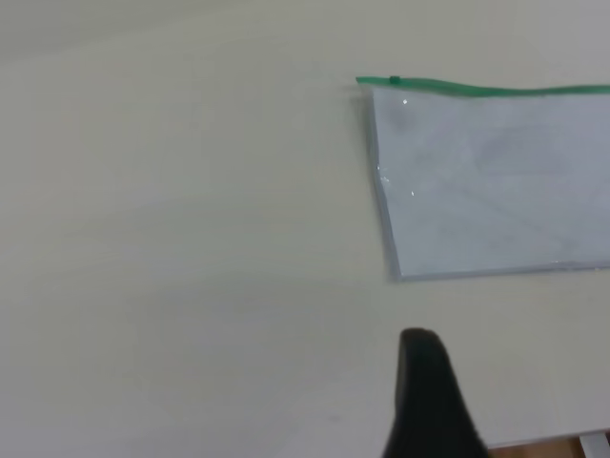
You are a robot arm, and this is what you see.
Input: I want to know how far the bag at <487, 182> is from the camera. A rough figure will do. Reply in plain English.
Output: It's roughly 580 millimeters from the lens.
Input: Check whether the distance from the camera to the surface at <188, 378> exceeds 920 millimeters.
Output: no
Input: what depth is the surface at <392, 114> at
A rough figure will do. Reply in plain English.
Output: Approximately 602 millimeters.
